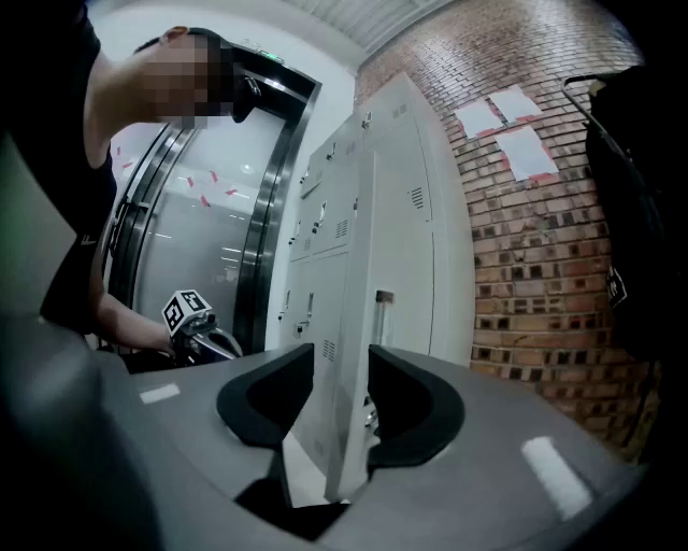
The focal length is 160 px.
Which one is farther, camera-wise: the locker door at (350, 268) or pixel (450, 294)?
My answer is the locker door at (350, 268).
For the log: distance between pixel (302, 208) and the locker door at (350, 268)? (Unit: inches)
Just about 29.3 in.
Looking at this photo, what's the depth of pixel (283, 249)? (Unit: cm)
About 103.1 cm from the camera.
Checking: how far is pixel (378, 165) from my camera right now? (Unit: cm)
It's about 51.8 cm away.
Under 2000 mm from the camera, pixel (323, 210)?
Yes.
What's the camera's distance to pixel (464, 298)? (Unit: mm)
The depth is 387 mm.
